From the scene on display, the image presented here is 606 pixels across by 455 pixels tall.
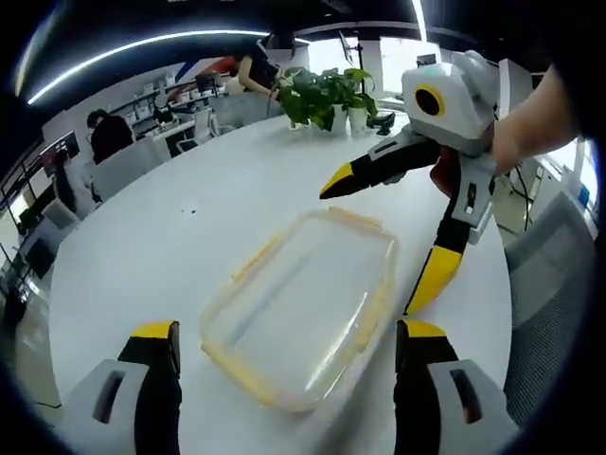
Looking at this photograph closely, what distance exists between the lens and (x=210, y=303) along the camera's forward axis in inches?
8.40

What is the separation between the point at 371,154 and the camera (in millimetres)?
197

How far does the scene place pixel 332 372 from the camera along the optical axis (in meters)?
0.15

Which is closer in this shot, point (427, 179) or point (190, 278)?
point (190, 278)

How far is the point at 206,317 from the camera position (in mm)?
199

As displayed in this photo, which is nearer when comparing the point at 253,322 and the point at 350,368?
the point at 350,368

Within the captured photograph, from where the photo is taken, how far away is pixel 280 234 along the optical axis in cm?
29.5

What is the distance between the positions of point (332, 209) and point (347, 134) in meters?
0.50

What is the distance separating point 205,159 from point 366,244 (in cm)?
63.0

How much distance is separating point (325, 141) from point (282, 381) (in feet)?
2.15

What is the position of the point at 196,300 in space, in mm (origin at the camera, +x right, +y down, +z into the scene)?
(-127, 88, 218)

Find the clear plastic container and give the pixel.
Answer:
(297, 313)

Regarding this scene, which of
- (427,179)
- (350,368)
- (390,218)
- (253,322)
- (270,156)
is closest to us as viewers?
(350,368)

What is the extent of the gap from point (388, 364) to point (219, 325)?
180 mm

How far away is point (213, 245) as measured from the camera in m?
0.29

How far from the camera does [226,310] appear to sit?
0.21m

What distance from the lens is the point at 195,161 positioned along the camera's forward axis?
0.65m

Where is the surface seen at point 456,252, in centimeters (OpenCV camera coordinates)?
(9.9, 1.5, 9.6)

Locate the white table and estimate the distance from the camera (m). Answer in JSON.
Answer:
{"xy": [162, 237], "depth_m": 0.323}
